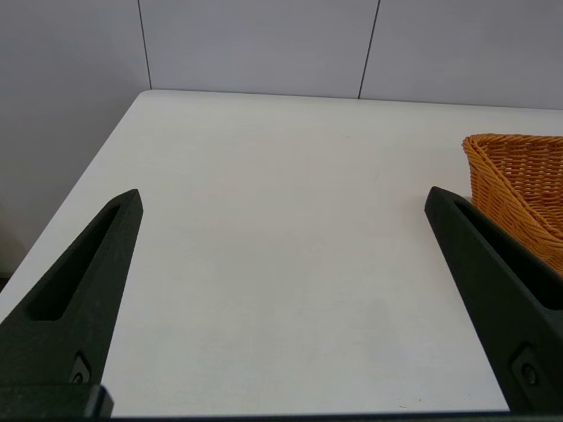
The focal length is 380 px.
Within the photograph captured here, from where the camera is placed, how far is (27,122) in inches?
28.38

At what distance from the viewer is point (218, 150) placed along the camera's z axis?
53.8 cm

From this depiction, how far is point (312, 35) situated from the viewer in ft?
2.115

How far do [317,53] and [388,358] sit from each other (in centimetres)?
52.8

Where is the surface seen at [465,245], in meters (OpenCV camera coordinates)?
(0.050, 0.009, 0.104)

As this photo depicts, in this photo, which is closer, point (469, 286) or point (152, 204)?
point (469, 286)

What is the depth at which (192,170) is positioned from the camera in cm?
49.6

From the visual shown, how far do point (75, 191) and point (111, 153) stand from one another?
88mm

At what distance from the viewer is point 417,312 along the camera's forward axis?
1.175 ft

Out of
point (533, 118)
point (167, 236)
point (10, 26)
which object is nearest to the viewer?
point (167, 236)

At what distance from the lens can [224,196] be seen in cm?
46.1

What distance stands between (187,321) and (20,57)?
61.6cm

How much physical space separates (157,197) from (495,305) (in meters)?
0.408

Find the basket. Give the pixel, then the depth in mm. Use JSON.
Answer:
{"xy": [526, 169], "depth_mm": 468}

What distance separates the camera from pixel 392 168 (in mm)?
547

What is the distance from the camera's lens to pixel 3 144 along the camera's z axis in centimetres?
75.1

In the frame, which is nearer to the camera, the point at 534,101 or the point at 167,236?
the point at 167,236

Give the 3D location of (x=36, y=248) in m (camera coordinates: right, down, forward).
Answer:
(-0.246, 0.038, 0.364)
